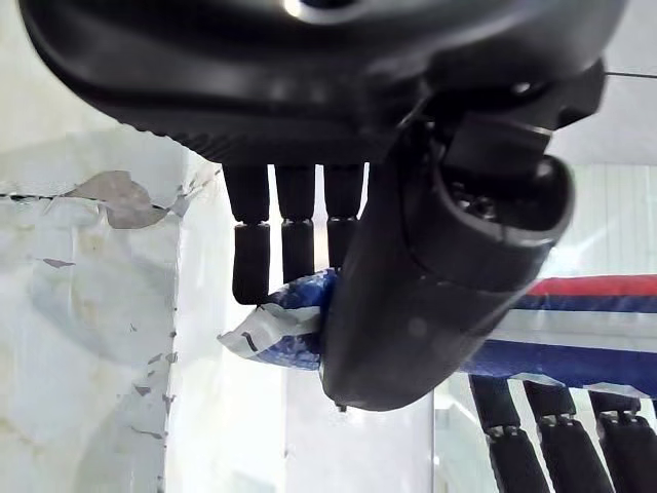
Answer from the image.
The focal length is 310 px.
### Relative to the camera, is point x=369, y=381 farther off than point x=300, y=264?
no

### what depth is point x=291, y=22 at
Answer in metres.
~0.038 m

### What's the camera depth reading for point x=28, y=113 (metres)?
~0.162 m

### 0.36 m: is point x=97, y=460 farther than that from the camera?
no

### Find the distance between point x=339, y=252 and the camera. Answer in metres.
~0.135 m

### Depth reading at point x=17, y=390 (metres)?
~0.151 m

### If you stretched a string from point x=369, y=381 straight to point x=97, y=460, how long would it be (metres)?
~0.161 m

